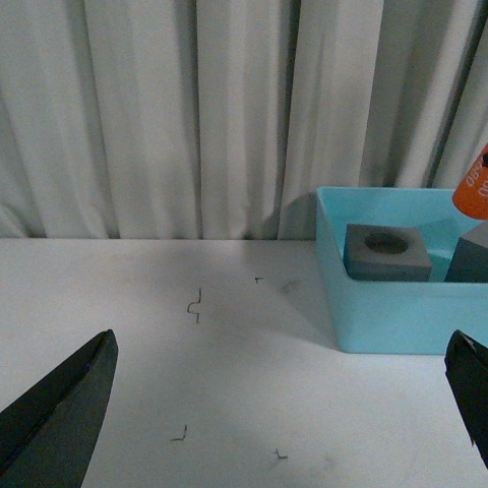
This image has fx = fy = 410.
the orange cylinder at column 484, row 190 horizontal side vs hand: right
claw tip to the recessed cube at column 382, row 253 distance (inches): 15.7
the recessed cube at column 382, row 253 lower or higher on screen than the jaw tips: higher
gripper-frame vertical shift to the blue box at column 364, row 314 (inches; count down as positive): 7.6
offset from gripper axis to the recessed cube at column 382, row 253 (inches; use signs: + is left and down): -6.3, 6.6
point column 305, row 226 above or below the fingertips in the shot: above
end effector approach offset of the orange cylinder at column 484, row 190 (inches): 12.1
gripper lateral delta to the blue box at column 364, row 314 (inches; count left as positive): -4.8
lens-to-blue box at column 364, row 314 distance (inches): 16.2
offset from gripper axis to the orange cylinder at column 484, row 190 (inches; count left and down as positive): -9.6, 3.3
